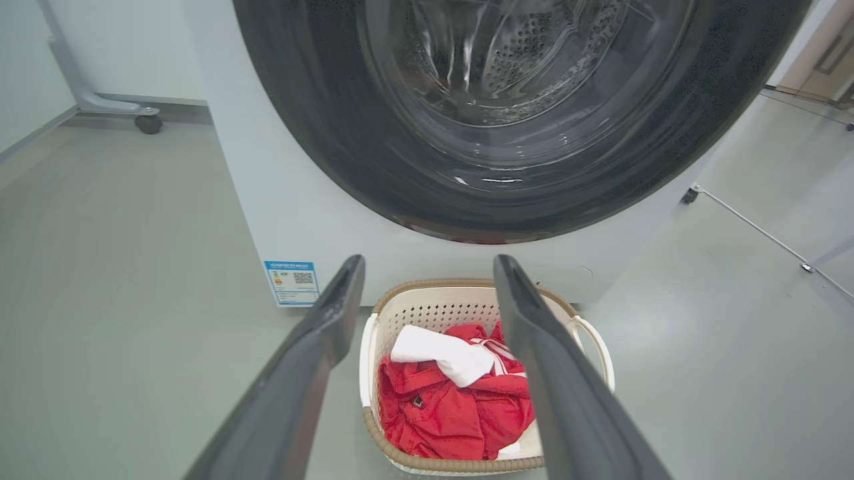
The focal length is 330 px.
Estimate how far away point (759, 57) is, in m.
0.300
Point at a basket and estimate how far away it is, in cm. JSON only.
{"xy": [431, 304], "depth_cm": 50.1}
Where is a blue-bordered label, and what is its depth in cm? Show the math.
Position in the image: (291, 275)
Opposite edges: (271, 283), (317, 283)
Apparent size = 317 - 271 = 46 px
Physical size ≈ 7.8 cm
Depth = focal length · physical size / apparent size = 330 · 7.8 / 46 = 56.0 cm
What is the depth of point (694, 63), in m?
0.318
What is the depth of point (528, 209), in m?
0.415
